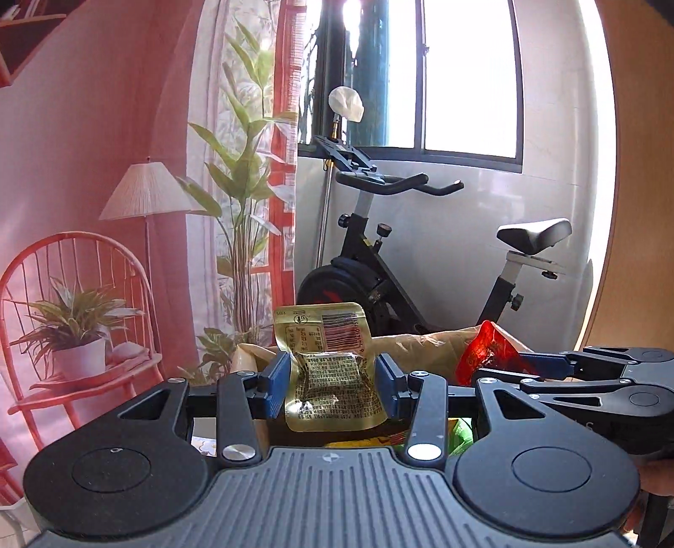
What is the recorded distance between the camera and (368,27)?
4.334ft

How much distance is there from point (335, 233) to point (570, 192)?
3.520ft

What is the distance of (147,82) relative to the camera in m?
0.495

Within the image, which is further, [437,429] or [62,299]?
[62,299]

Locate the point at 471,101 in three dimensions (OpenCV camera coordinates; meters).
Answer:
(0.604, -0.798, 1.099)

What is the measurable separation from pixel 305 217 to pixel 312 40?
1.021 meters

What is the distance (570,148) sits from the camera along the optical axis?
0.793 m

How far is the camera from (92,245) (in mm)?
513

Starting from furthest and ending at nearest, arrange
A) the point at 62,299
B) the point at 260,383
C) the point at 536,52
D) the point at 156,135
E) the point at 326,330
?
the point at 536,52 > the point at 156,135 > the point at 62,299 > the point at 326,330 > the point at 260,383

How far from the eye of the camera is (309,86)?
1.426 meters

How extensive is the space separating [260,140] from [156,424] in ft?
2.849

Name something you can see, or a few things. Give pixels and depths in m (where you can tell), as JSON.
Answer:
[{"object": "red packet", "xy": [484, 352]}, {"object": "gold snack packet", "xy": [326, 366], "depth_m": 0.138}]

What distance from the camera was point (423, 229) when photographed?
1.260m

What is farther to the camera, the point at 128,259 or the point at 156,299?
the point at 156,299

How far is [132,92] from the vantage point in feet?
1.571

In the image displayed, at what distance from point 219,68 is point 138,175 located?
347 mm

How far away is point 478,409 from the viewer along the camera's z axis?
0.276 ft

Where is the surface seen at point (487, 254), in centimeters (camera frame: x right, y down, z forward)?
(59.3, -11.8, 109.7)
